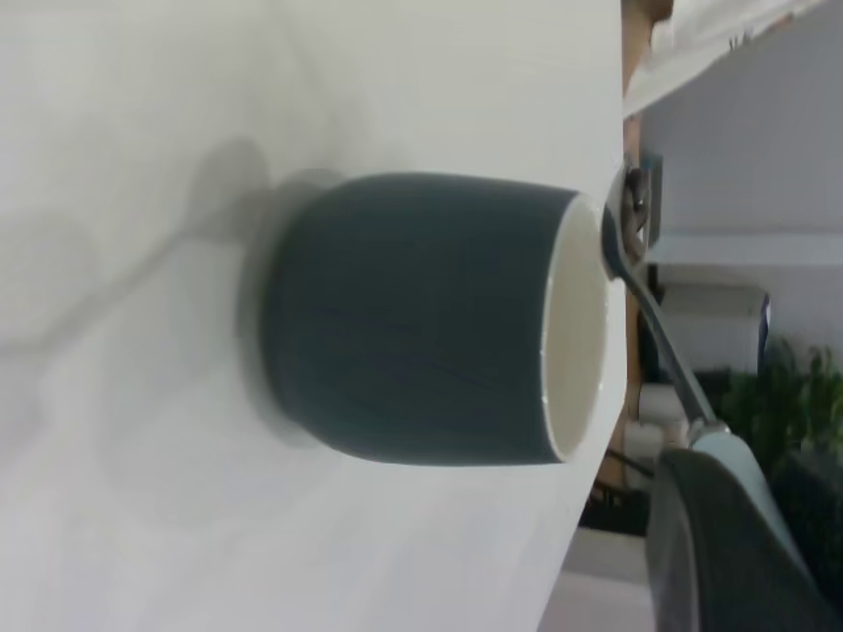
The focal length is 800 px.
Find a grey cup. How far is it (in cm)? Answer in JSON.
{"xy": [422, 336], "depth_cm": 22.3}
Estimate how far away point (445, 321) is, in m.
0.219
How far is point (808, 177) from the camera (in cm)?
319.4
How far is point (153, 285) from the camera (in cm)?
21.0
